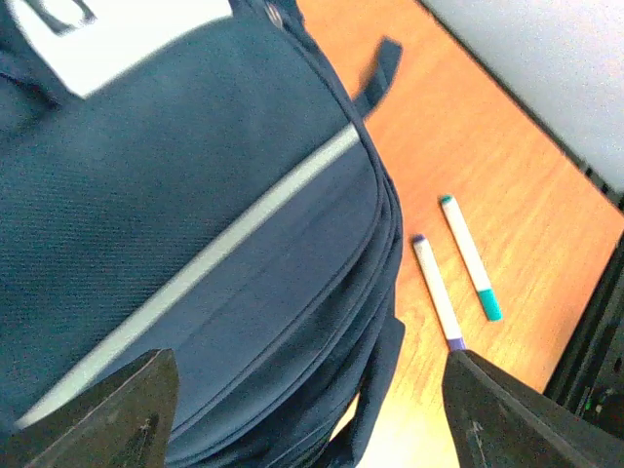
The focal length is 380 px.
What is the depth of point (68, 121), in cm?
19.2
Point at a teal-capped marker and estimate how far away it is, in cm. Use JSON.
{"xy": [468, 255], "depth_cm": 35.0}
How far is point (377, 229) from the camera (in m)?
0.251
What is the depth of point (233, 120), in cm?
22.0
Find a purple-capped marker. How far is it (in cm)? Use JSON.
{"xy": [436, 293], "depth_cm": 33.0}
